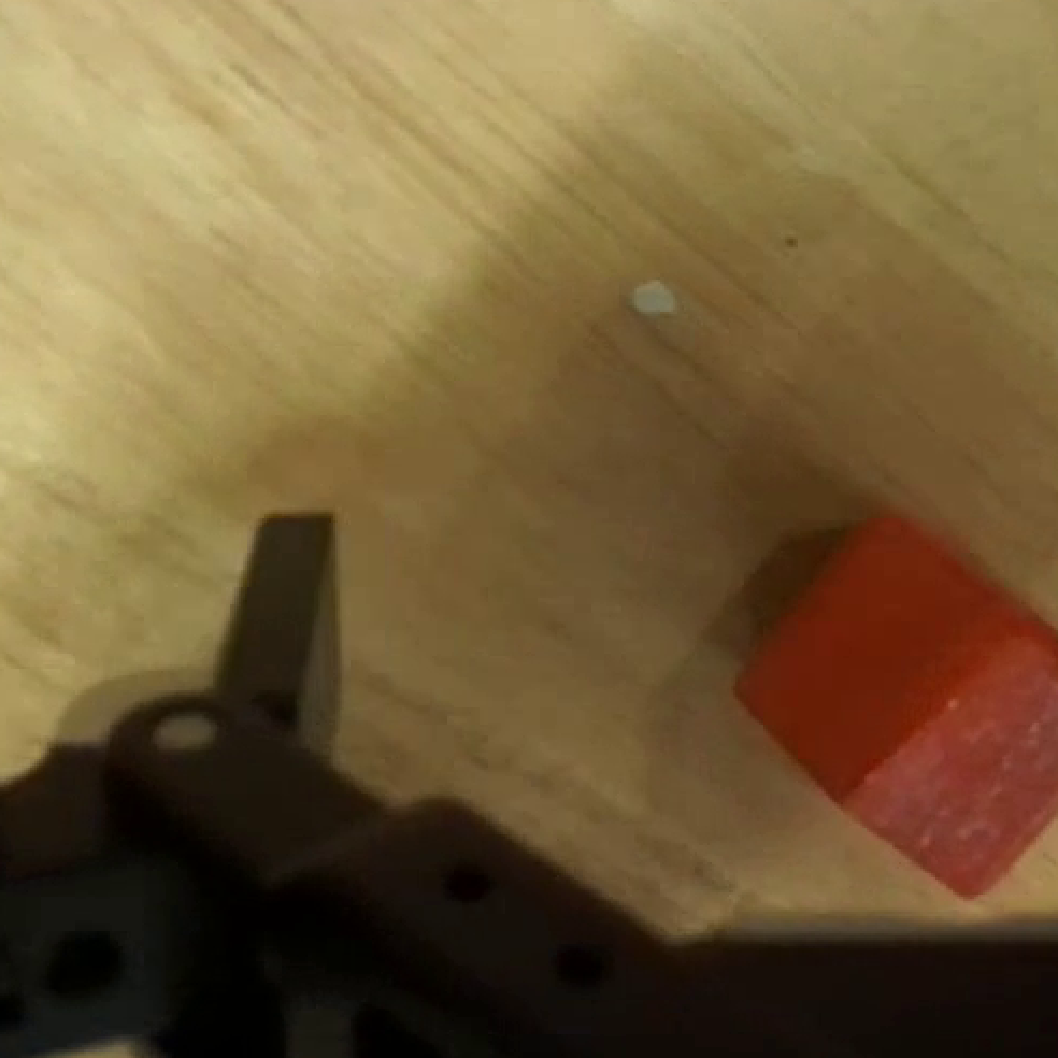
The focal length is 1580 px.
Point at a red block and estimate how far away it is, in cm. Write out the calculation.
Location: (951, 719)
Opposite edges: (845, 807), (1016, 600)
Span in the image = sqrt((1016 - 845)^2 + (807 - 600)^2) = 268 px
Physical span ≈ 2.8 cm
Depth = focal length * physical span / span in the image = 1580 * 2.8 / 268 = 16.5 cm
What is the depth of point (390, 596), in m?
0.193
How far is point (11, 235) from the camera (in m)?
0.180
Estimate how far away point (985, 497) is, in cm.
19.6
